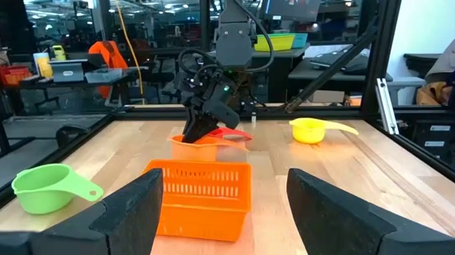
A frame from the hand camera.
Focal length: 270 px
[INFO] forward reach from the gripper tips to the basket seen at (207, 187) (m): 0.255
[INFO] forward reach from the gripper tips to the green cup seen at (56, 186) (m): 0.224
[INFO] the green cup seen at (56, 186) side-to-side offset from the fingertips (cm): left: 21.3
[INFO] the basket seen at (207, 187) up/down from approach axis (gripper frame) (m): down: 0.163
